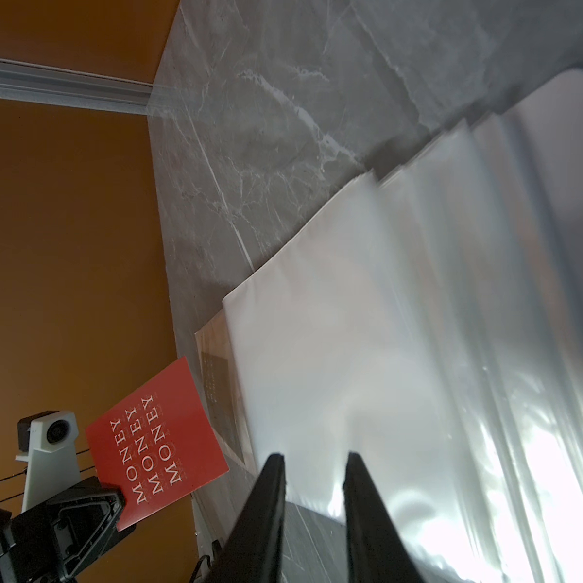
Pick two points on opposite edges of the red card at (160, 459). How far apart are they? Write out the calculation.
True size ≈ 9.3 cm
Endpoints: (126, 397), (181, 497)
Size in pixels = √((181 - 126)² + (497 - 397)²) = 114 px
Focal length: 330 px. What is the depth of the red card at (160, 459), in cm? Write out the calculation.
Depth = focal length · true size / size in pixels = 330 · 9.3 / 114 = 26.9 cm
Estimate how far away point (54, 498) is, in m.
0.304
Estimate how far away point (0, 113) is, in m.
0.535
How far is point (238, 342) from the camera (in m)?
0.259
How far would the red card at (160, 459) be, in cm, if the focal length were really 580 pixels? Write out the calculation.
Depth = focal length · true size / size in pixels = 580 · 9.3 / 114 = 47.3 cm
